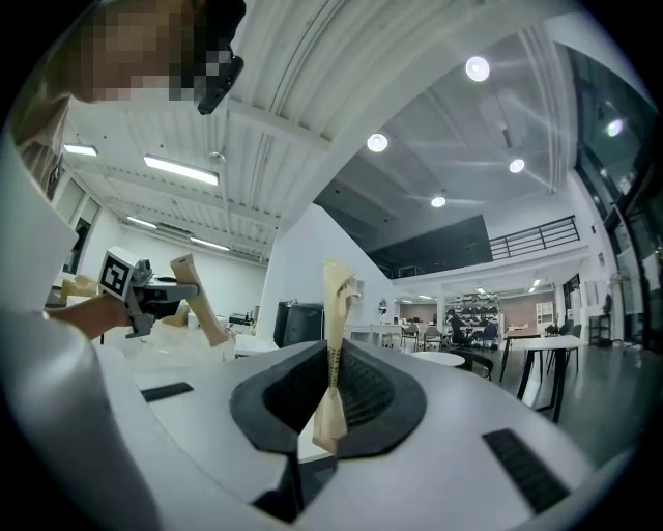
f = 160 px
Is the surface at column 472, row 224 nearer to the camera than the surface at column 307, row 318, or the other way round?
[a] the surface at column 472, row 224
[b] the surface at column 307, row 318
b

What distance separates the surface at column 229, row 284 from the camera?
[a] 8.77m
[b] 4.79m
[c] 29.44m
[d] 16.07m
b

I'm trying to tell which is farther from the camera, the surface at column 454, row 200 or the surface at column 454, row 138.
[a] the surface at column 454, row 200
[b] the surface at column 454, row 138
a

Which is farther away in this picture, the surface at column 330, row 201 or the surface at column 434, row 227?
[a] the surface at column 434, row 227
[b] the surface at column 330, row 201
b

